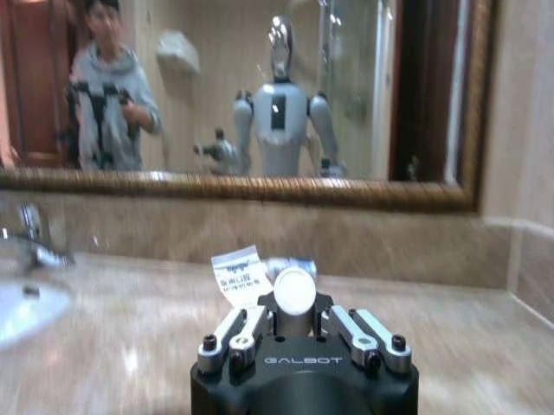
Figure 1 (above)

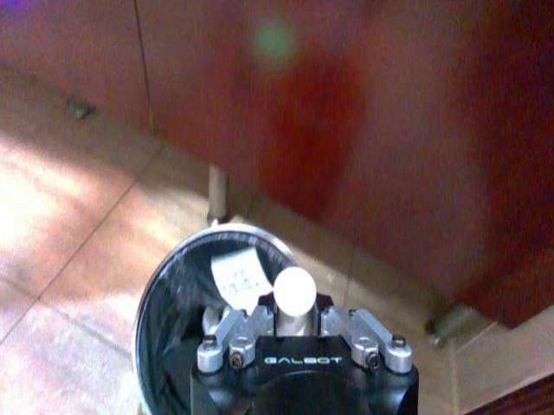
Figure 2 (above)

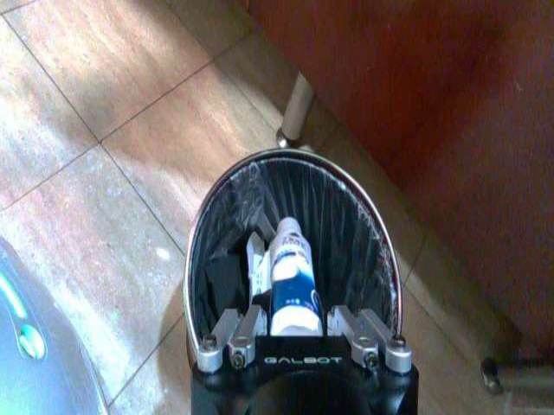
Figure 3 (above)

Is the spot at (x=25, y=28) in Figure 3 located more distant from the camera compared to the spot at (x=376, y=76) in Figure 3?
Yes

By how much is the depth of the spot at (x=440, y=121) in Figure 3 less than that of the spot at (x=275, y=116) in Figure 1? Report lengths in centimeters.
98.4 cm

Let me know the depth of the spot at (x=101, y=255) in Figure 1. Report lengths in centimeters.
76.5 cm

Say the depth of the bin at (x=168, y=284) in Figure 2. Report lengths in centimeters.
37.7 cm

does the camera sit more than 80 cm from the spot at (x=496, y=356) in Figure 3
No

